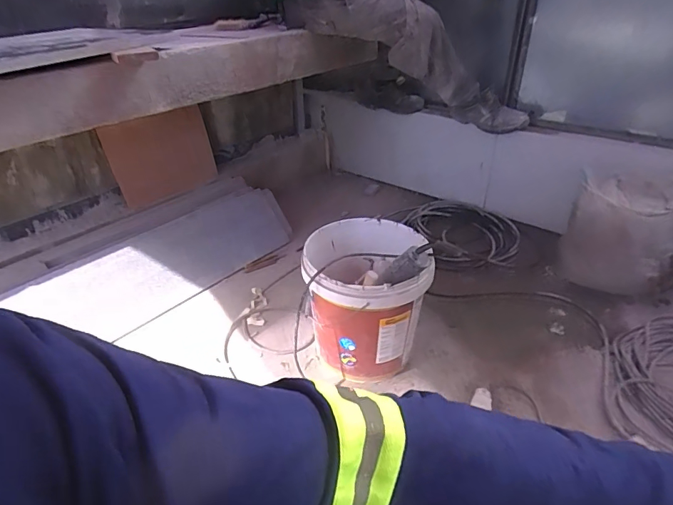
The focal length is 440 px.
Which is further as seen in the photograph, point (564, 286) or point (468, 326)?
point (564, 286)

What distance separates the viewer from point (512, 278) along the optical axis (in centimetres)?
148.0

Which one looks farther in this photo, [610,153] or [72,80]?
[610,153]

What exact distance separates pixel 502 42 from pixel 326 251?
1.09 m

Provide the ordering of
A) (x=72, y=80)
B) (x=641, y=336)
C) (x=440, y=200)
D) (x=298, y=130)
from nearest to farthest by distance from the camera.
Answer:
(x=72, y=80), (x=641, y=336), (x=440, y=200), (x=298, y=130)

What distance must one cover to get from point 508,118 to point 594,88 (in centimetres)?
38.3

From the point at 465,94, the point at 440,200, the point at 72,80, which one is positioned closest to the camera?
the point at 72,80

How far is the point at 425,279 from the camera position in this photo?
3.218 ft

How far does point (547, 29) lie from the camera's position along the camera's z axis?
63.70 inches

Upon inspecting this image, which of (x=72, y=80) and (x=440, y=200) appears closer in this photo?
(x=72, y=80)

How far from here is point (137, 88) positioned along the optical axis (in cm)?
99.5

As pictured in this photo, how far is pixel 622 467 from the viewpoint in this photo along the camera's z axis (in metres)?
0.33

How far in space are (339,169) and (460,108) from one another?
693mm

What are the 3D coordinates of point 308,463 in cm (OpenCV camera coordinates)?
(-1.5, 10.8, 22.6)

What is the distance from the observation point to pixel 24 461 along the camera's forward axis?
0.511 ft

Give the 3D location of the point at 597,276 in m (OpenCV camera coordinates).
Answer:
(0.768, 0.071, 1.387)

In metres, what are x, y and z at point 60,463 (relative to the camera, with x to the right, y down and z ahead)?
(-0.107, 0.082, 0.162)

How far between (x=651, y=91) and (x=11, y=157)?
217.9 centimetres

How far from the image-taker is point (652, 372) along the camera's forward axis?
3.720 feet

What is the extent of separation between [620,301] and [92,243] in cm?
162.8

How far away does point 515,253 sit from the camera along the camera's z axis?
1579 mm

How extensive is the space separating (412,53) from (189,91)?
0.75 metres

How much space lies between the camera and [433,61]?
1476 millimetres
